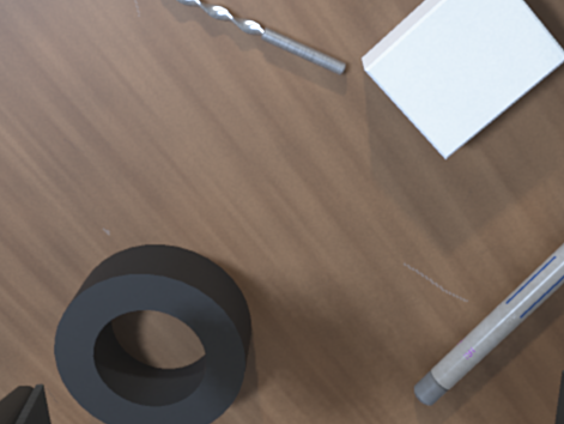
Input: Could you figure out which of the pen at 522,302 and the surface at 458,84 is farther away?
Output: the pen at 522,302
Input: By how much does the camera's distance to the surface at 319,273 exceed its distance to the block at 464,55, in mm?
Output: 43 millimetres
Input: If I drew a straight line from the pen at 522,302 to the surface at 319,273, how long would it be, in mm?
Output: 59 millimetres
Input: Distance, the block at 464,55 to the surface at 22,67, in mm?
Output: 115 millimetres
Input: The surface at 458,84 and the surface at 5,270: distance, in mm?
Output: 141 millimetres
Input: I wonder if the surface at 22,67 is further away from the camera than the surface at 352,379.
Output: nope
